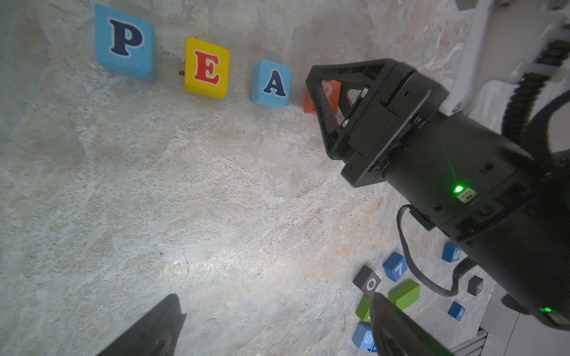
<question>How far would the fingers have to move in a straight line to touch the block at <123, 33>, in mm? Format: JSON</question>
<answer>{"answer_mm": 164}</answer>
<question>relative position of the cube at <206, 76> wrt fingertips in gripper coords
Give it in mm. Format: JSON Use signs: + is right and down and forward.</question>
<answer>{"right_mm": -49, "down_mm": -90, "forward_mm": 96}</answer>
